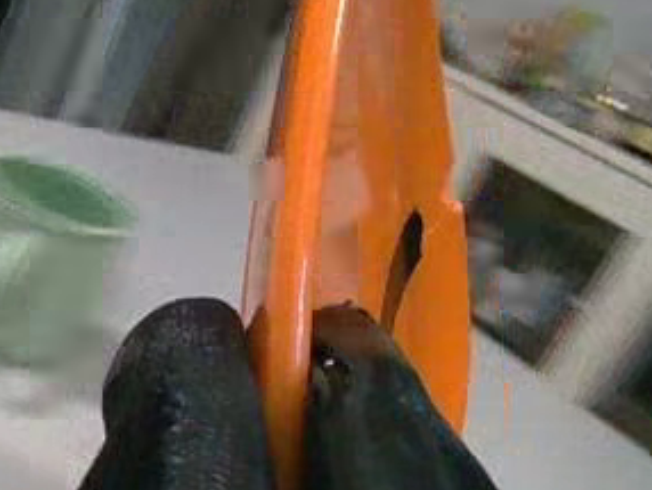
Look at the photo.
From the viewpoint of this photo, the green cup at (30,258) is 0.42 metres away.
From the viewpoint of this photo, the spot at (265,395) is 0.08 metres away.
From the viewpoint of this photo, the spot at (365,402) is 0.07 metres away.
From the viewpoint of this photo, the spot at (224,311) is 0.08 metres away.
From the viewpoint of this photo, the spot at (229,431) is 0.07 metres away.
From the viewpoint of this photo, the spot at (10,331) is 0.44 metres away.
